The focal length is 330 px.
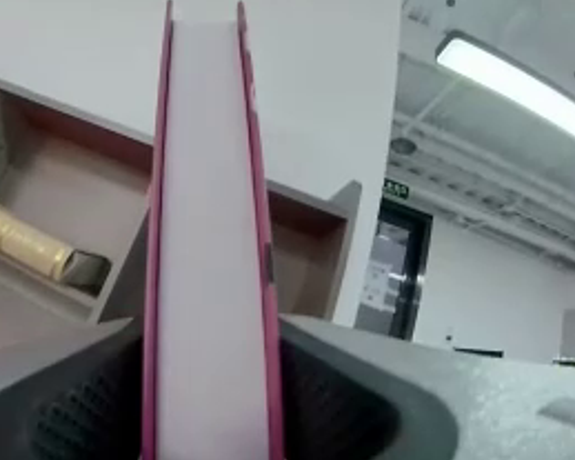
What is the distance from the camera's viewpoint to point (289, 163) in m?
0.609

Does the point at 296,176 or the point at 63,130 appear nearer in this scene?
the point at 63,130

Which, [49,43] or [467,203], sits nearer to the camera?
[49,43]

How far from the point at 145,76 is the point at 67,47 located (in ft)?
0.666

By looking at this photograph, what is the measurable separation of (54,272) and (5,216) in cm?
10.5

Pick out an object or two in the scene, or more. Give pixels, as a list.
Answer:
- book (207,241)

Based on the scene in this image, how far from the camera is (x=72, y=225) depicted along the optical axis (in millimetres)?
484

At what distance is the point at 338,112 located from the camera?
66.2 cm

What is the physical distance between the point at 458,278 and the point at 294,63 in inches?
125.06

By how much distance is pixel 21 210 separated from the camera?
46.2cm

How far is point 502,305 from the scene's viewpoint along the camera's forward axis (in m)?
3.331

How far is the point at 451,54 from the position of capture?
55.01 inches

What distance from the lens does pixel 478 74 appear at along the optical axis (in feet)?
4.754

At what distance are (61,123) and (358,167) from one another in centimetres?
54.1

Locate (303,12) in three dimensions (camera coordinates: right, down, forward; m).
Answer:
(0.058, -0.513, 0.704)

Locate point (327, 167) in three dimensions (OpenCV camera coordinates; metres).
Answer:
(0.077, -0.114, 0.628)

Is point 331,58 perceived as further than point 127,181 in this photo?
Yes

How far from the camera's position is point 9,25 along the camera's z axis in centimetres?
50.8
